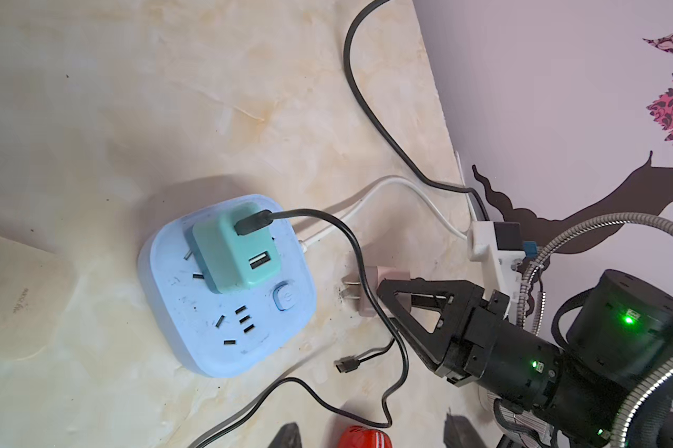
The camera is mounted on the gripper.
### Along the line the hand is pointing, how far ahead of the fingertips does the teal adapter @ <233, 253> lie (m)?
0.096 meters

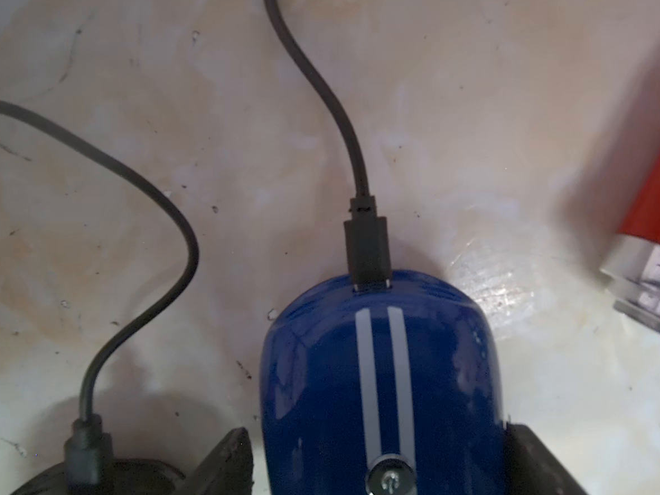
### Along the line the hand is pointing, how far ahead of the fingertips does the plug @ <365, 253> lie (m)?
0.013 meters

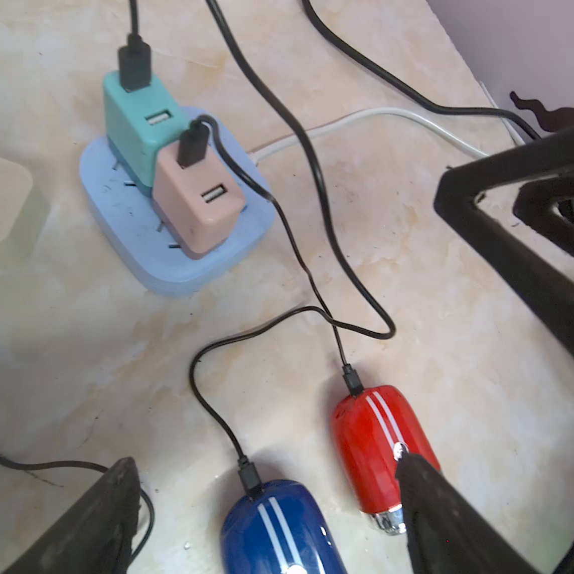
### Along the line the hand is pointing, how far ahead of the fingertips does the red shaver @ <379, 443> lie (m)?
0.071 meters

